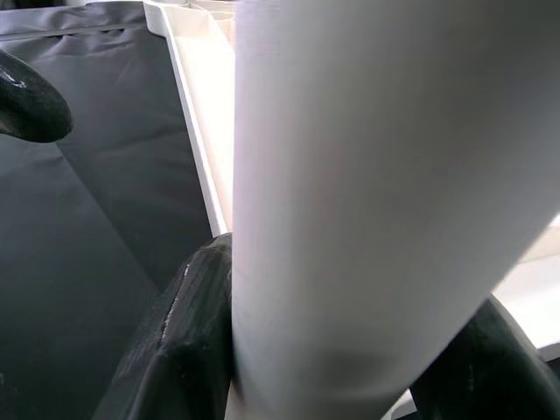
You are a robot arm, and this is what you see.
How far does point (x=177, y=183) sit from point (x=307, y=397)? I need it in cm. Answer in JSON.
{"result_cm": 20.5}

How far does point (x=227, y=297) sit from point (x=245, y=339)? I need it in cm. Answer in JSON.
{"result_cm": 0.8}

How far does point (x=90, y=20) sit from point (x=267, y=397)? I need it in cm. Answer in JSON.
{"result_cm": 49.9}

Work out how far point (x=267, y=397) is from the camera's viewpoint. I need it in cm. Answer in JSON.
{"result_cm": 6.3}

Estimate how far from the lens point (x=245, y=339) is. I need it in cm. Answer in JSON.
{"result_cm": 6.1}

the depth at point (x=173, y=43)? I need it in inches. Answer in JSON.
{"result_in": 13.1}

